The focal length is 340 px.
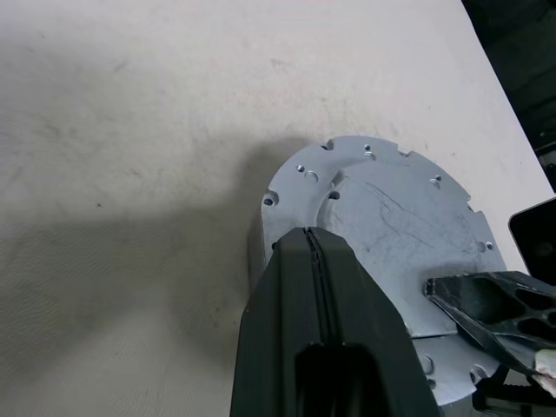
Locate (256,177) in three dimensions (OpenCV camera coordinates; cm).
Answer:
(-0.9, -1.5, 15.5)

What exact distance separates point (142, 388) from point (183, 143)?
0.088 metres

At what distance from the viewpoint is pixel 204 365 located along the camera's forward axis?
0.370ft

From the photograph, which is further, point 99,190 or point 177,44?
point 177,44

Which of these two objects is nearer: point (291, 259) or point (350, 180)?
point (291, 259)

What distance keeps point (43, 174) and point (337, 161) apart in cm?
9.5

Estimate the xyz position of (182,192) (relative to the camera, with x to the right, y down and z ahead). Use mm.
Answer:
(-36, -7, 130)

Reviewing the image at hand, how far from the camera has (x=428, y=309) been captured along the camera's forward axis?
10.9cm

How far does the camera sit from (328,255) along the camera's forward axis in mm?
74

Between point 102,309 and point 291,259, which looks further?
point 102,309

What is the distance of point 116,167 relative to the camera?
0.119 metres

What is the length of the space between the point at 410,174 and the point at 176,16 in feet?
0.416

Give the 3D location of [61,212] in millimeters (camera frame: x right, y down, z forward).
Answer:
(-66, 1, 103)

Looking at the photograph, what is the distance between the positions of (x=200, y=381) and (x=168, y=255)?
4.3 centimetres

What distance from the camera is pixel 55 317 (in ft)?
0.306

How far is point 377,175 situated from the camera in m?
0.125

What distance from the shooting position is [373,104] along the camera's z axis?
23.7 cm

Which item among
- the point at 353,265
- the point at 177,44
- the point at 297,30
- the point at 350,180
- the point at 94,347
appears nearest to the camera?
the point at 353,265

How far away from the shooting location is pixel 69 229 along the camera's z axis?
10.3 cm

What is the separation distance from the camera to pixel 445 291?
109 millimetres

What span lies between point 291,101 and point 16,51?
122 mm

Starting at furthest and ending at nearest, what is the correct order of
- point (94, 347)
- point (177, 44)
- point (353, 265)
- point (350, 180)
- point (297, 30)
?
point (297, 30) > point (177, 44) > point (350, 180) > point (94, 347) > point (353, 265)

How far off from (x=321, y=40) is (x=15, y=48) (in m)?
0.172
